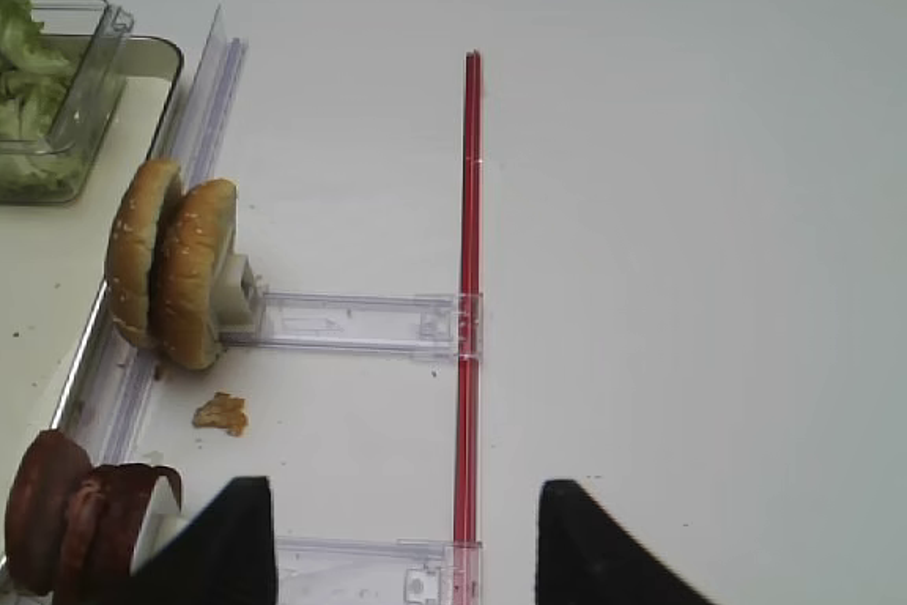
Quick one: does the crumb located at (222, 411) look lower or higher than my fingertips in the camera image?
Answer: higher
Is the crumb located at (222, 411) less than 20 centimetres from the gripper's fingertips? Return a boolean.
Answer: false
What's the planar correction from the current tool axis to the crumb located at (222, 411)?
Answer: left: 8.8 centimetres / down: 10.1 centimetres
